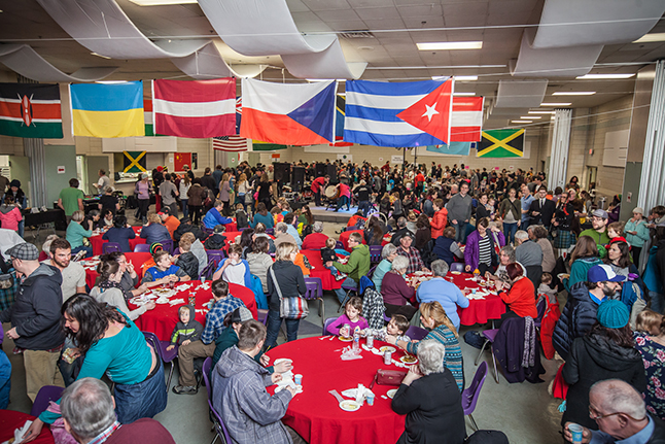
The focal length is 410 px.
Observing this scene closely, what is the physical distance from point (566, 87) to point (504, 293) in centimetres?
1038

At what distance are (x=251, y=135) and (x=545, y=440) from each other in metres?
5.78

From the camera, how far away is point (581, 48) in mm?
7355

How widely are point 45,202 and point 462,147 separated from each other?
14615mm

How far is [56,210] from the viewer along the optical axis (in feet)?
37.8

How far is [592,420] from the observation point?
332cm

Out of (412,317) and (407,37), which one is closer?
(412,317)

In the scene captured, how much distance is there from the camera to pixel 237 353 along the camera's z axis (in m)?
2.80

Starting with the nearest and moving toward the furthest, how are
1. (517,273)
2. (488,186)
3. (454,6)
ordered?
(517,273), (454,6), (488,186)

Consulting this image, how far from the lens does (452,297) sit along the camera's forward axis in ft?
15.6

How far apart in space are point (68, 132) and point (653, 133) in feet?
52.2

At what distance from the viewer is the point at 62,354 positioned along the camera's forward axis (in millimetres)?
3586

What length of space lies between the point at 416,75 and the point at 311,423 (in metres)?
11.2

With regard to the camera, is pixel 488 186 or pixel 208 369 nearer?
pixel 208 369

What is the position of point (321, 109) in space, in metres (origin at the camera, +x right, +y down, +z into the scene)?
(-0.17, -1.82, 6.70)

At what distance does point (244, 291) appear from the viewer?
4875 millimetres

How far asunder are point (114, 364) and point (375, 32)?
6961mm

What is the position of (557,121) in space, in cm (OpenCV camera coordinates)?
(1010, -453, 1861)

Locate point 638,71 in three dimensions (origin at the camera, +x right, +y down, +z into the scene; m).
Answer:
(7.31, -3.59, 9.89)

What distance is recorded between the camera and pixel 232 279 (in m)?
5.07

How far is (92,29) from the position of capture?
6.49 metres

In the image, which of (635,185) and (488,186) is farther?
(488,186)

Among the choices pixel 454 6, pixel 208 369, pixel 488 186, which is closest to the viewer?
pixel 208 369
